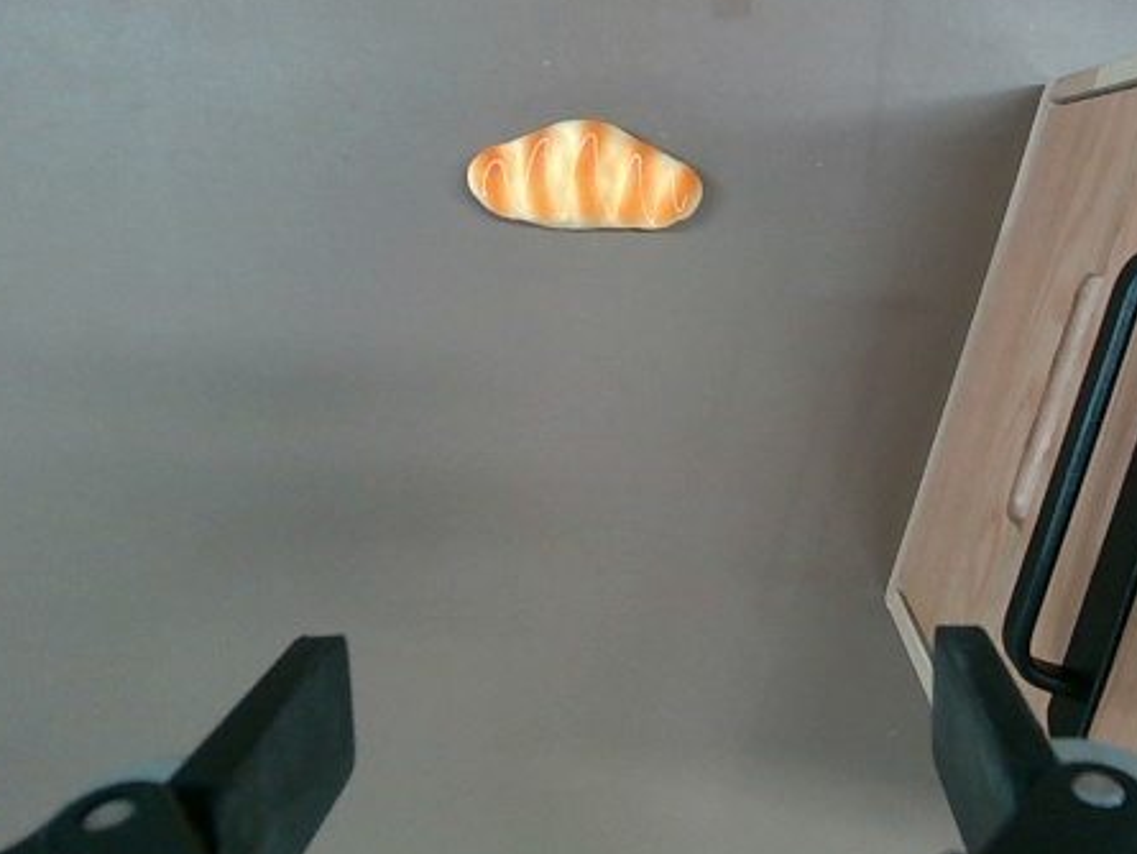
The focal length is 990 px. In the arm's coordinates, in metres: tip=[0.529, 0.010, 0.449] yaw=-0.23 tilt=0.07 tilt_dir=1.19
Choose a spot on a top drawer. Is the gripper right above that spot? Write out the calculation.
Top drawer: pixel (1087, 423)
Where the gripper would land: (680, 295)
Gap right in the picture ≈ 0.149 m
Gap up in the picture ≈ -0.018 m
Picture right, in the arm's axes = (cos(yaw), sin(yaw)) = (cos(-0.23), sin(-0.23)) = (0.974, -0.228)
Picture up, in the arm's axes = (-sin(yaw), cos(yaw)) = (0.228, 0.974)
Move = gap right · picture right + gap up · picture up = 0.149 · (0.974, -0.228) + (-0.018) · (0.228, 0.974) = (0.141, -0.052) m
Target = tip + move = (0.529, 0.010) + (0.141, -0.052) = (0.670, -0.042) m
Distance to move = √(0.141² + (-0.052)²) = 0.150 m
Lined up (within 0.02 m)? 0.150 ≥ 0.02, so no
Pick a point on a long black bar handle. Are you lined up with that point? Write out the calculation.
Long black bar handle: pixel (1133, 451)
Where the gripper would land: (680, 295)
Gap right in the picture ≈ 0.172 m
Gap up in the picture ≈ -0.033 m
Picture right, in the arm's axes = (cos(yaw), sin(yaw)) = (cos(-0.23), sin(-0.23)) = (0.974, -0.228)
Picture up, in the arm's axes = (-sin(yaw), cos(yaw)) = (0.228, 0.974)
Move = gap right · picture right + gap up · picture up = 0.172 · (0.974, -0.228) + (-0.033) · (0.228, 0.974) = (0.160, -0.071) m
Target = tip + move = (0.529, 0.010) + (0.160, -0.071) = (0.689, -0.061) m
Distance to move = √(0.160² + (-0.071)²) = 0.175 m
Lined up (within 0.02 m)? 0.175 ≥ 0.02, so no
